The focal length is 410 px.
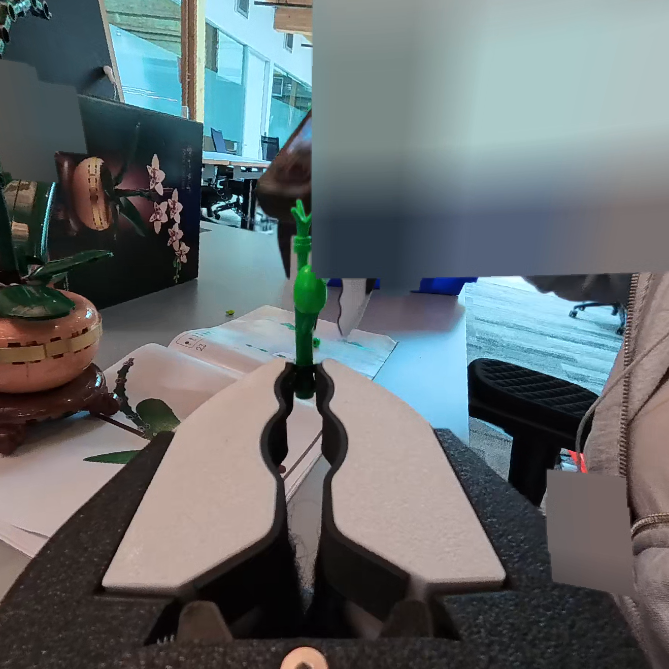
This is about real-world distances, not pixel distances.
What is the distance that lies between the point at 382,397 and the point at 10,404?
219mm

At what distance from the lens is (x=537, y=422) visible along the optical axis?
490 mm

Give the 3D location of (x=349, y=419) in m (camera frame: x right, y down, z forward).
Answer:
(0.003, 0.021, 0.098)

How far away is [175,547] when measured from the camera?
0.207 ft

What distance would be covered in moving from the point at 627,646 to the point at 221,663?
0.054 metres

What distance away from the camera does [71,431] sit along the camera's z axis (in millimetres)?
236

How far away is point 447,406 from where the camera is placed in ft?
1.168

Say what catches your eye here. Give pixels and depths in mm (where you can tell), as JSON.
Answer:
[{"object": "open instruction booklet", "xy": [239, 352], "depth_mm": 365}, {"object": "built orchid model", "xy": [12, 326]}, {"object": "black chair", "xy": [530, 394], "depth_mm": 510}, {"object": "dark set box", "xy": [134, 199], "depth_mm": 437}]

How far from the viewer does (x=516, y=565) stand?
2.49 inches

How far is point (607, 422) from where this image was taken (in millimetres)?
279

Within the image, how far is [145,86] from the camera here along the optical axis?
5180 mm

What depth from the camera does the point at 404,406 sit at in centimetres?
10.3

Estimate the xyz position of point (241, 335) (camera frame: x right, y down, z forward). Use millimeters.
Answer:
(-97, 5, 421)
